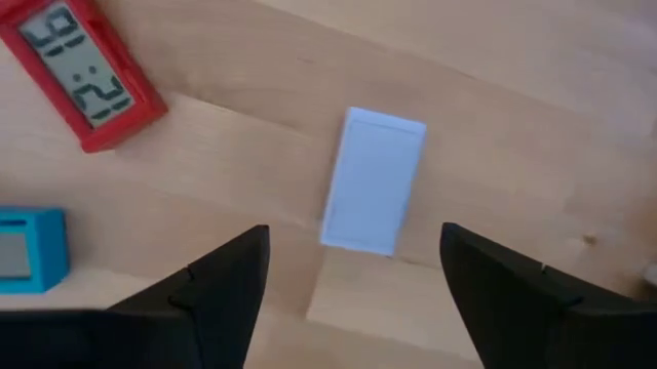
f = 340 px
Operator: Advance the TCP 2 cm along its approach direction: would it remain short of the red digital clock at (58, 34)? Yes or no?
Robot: yes
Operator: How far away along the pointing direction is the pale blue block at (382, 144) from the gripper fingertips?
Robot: 4.8 cm
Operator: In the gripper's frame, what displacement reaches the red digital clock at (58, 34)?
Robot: 11.7 cm left, 6.4 cm up, 4.7 cm forward
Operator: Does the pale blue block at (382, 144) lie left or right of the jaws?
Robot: right
